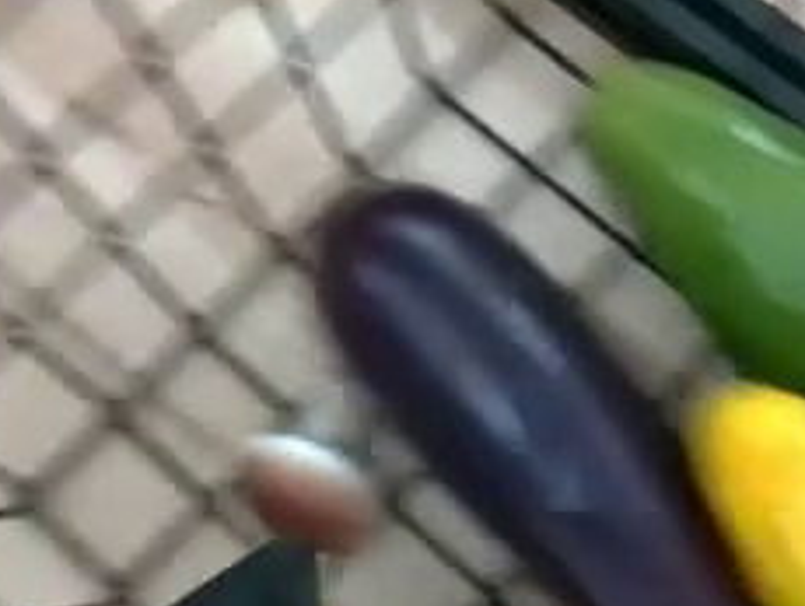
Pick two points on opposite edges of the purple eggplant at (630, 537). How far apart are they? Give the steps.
Physical size ≈ 3.2 cm
Edge pixels: (557, 600), (691, 487)
Size in the image = √((691 - 557)² + (600 - 487)²) = 175 px
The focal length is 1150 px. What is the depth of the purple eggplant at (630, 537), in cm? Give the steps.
Distance = focal length · physical size / size in the image = 1150 · 3.2 / 175 = 21.0 cm
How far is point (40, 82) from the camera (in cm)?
26.4
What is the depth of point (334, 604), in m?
0.23
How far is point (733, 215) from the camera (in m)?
0.21
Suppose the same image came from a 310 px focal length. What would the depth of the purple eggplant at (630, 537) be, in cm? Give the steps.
Distance = focal length · physical size / size in the image = 310 · 3.2 / 175 = 5.7 cm
